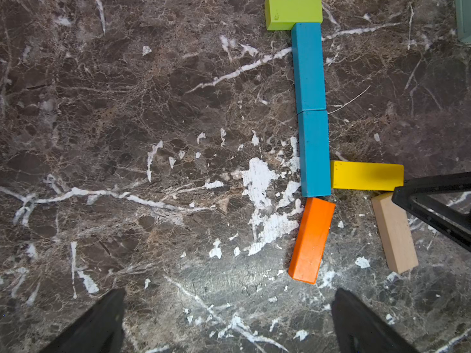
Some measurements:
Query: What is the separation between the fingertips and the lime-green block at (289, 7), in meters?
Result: 0.272m.
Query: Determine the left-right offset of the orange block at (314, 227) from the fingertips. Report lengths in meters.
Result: Right 0.098m.
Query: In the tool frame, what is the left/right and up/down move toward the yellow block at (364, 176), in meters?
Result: Right 0.157m, down 0.022m.
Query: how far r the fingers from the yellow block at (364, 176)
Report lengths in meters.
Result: 0.227m.
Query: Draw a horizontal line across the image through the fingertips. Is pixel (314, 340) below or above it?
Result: Below.
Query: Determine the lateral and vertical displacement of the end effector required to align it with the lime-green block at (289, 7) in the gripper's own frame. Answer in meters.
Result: Right 0.065m, up 0.138m.
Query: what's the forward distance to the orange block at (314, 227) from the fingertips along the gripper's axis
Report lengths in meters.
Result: 0.137m.
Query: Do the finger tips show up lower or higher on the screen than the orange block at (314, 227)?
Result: Lower.
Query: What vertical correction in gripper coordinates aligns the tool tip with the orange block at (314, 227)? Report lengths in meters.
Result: Down 0.070m.
